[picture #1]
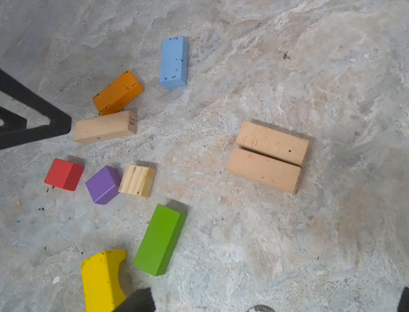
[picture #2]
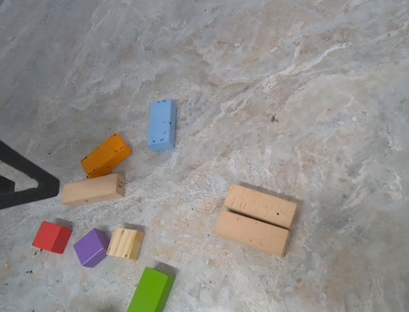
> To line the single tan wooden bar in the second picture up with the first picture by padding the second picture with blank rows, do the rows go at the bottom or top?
bottom
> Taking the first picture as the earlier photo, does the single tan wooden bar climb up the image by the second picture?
no
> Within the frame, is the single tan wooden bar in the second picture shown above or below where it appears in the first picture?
below
